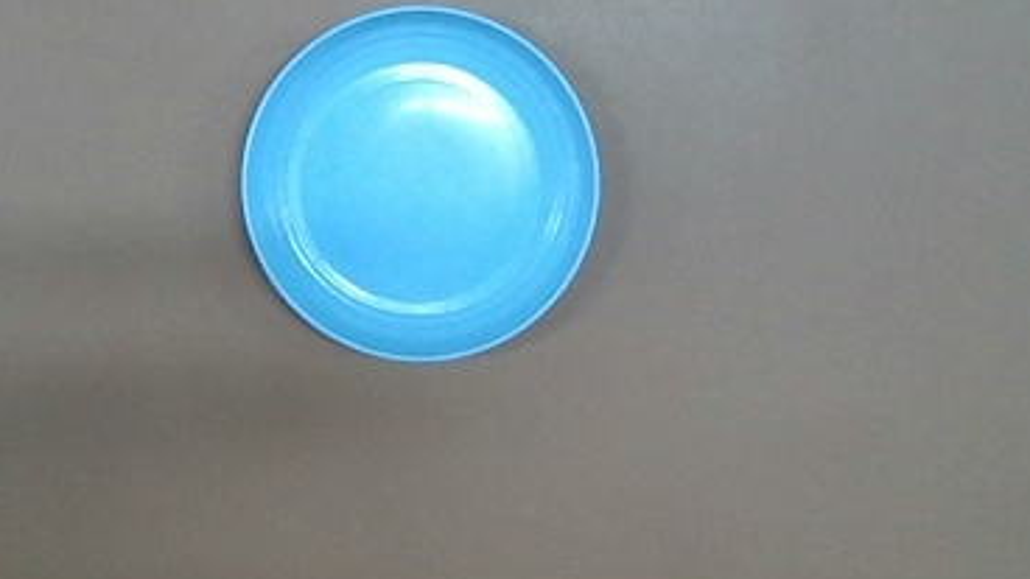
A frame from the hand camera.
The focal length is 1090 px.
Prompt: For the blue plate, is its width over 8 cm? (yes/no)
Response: Yes.

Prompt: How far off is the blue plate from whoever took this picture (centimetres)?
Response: Roughly 61.6 cm.

